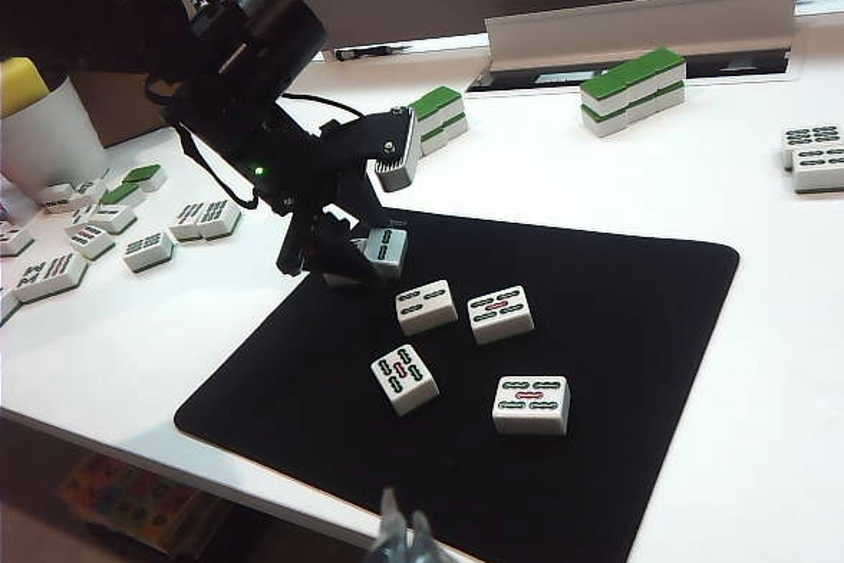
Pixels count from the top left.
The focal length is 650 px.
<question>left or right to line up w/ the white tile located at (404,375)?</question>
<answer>Left.</answer>
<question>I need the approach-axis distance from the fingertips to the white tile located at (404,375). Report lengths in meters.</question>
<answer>0.285m.</answer>
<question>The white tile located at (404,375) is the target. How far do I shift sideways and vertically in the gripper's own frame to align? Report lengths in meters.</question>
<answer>0.041m to the left, 0.209m down.</answer>
